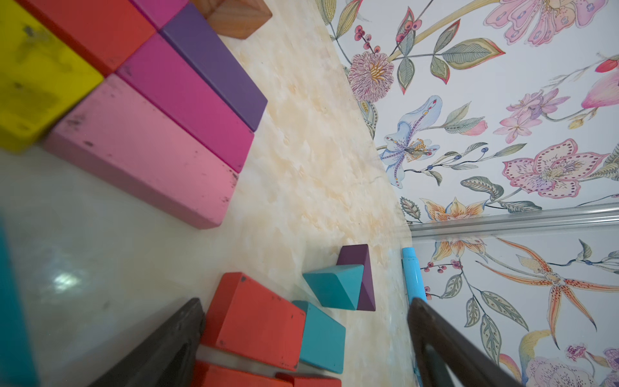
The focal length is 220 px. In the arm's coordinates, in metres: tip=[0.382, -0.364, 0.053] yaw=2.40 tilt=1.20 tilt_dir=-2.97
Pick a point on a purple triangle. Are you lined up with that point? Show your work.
Purple triangle: at (353, 254)
Where the gripper would land, going straight down: (264, 307)
Error right in the image ≈ 0.125 m
Error up in the image ≈ 0.032 m
Image right, in the arm's axes = (cos(yaw), sin(yaw)) = (cos(2.40), sin(2.40)) = (-0.737, 0.675)
Image up, in the arm's axes = (-sin(yaw), cos(yaw)) = (-0.675, -0.737)
Move = error right × image right + error up × image up = 0.125 × (-0.737, 0.675) + 0.032 × (-0.675, -0.737) = (-0.114, 0.061) m
Goal = tip + move = (0.382, -0.364) + (-0.114, 0.061) = (0.268, -0.303) m
Distance to move = √((-0.114)² + 0.061²) = 0.129 m
Lined up (within 0.02 m)? 0.129 ≥ 0.02, so no
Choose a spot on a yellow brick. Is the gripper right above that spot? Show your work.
Yellow brick: at (48, 78)
Where the gripper would land, going straight down: (264, 307)
Error right in the image ≈ -0.089 m
Error up in the image ≈ 0.063 m
Image right, in the arm's axes = (cos(yaw), sin(yaw)) = (cos(2.40), sin(2.40)) = (-0.737, 0.675)
Image up, in the arm's axes = (-sin(yaw), cos(yaw)) = (-0.675, -0.737)
Move = error right × image right + error up × image up = -0.089 × (-0.737, 0.675) + 0.063 × (-0.675, -0.737) = (0.023, -0.107) m
Goal = tip + move = (0.382, -0.364) + (0.023, -0.107) = (0.405, -0.471) m
Distance to move = √(0.023² + (-0.107)²) = 0.109 m
Lined up (within 0.02 m)? 0.109 ≥ 0.02, so no
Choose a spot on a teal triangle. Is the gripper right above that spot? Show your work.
Teal triangle: at (334, 282)
Where the gripper would land, going straight down: (264, 307)
Error right in the image ≈ 0.064 m
Error up in the image ≈ 0.009 m
Image right, in the arm's axes = (cos(yaw), sin(yaw)) = (cos(2.40), sin(2.40)) = (-0.737, 0.675)
Image up, in the arm's axes = (-sin(yaw), cos(yaw)) = (-0.675, -0.737)
Move = error right × image right + error up × image up = 0.064 × (-0.737, 0.675) + 0.009 × (-0.675, -0.737) = (-0.053, 0.037) m
Goal = tip + move = (0.382, -0.364) + (-0.053, 0.037) = (0.329, -0.327) m
Distance to move = √((-0.053)² + 0.037²) = 0.065 m
Lined up (within 0.02 m)? 0.065 ≥ 0.02, so no
